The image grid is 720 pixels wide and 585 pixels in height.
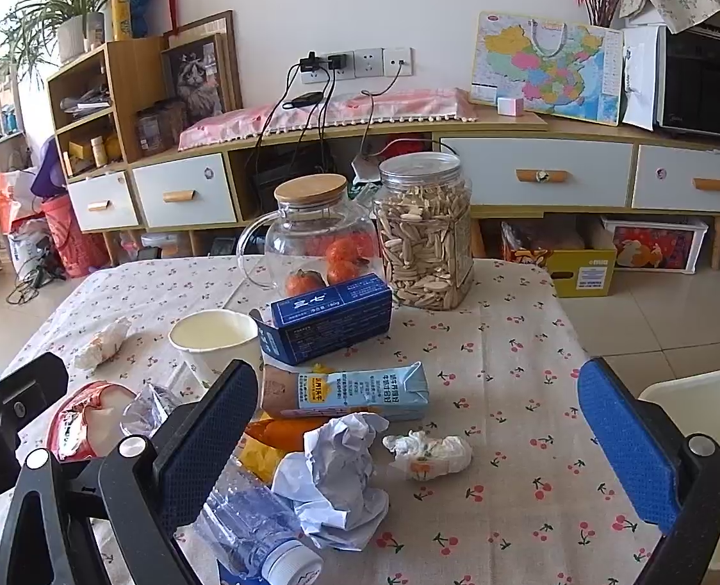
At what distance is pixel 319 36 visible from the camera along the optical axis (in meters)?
1.00

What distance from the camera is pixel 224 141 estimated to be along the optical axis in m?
0.98

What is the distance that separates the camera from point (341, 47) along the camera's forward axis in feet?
3.30

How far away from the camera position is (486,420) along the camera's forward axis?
0.29 m

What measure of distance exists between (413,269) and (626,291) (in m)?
0.77

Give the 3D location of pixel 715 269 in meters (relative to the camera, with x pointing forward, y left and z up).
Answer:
(0.836, -1.064, 0.041)

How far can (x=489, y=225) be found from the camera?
0.97m

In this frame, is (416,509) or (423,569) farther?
(416,509)

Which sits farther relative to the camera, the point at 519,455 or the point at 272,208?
the point at 272,208

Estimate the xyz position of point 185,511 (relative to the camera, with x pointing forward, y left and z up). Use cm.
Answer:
(7.2, 4.0, -4.9)

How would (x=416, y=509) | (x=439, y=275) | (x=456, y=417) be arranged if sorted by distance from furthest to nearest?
(x=439, y=275), (x=456, y=417), (x=416, y=509)

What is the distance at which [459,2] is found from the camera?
85.5 cm

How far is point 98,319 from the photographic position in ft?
1.58

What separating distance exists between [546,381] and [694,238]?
0.94 metres

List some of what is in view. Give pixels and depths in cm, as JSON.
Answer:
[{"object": "littered desk", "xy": [516, 554], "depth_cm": 19.3}, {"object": "crumpled paper", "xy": [335, 484], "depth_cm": 20.3}]

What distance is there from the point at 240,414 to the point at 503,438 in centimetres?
23.1

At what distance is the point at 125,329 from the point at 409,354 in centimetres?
34.7

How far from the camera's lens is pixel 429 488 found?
0.819 feet
